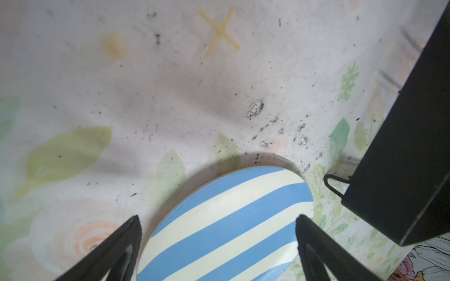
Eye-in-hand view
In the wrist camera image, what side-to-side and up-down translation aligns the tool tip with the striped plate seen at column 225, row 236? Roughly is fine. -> In the wrist camera view, aligning the jaws with the striped plate seen at column 225, row 236 takes a move of 1 cm to the right and 8 cm down.
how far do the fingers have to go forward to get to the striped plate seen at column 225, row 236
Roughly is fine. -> Measured along the approach axis, the fingertips are short of the striped plate seen at column 225, row 236 by 4 cm.
